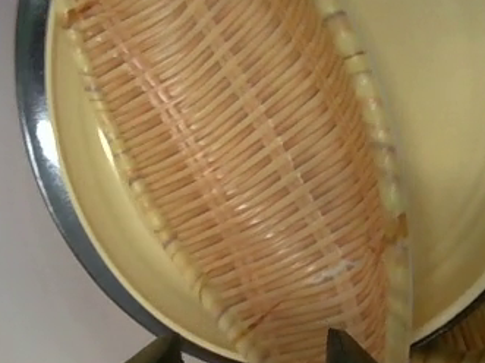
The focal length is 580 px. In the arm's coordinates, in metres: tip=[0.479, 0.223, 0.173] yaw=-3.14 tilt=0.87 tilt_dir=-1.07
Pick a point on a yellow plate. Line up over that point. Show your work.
Yellow plate: pixel (457, 0)
Going straight down, the gripper lands at: (343, 303)
Error right in the image ~ 0.034 m
Error up in the image ~ 0.095 m
Image right, in the arm's axes = (cos(yaw), sin(yaw)) = (cos(-3.14), sin(-3.14)) = (-1.000, -0.002)
Image up, in the arm's axes = (-sin(yaw), cos(yaw)) = (0.002, -1.000)
Move = error right * image right + error up * image up = 0.034 * (-1.000, -0.002) + 0.095 * (0.002, -1.000) = (-0.034, -0.095) m
Target = tip + move = (0.479, 0.223) + (-0.034, -0.095) = (0.445, 0.128) m
Distance to move = sqrt((-0.034)**2 + (-0.095)**2) = 0.101 m
Already lined up (within 0.02 m)? 0.101 >= 0.02, so no
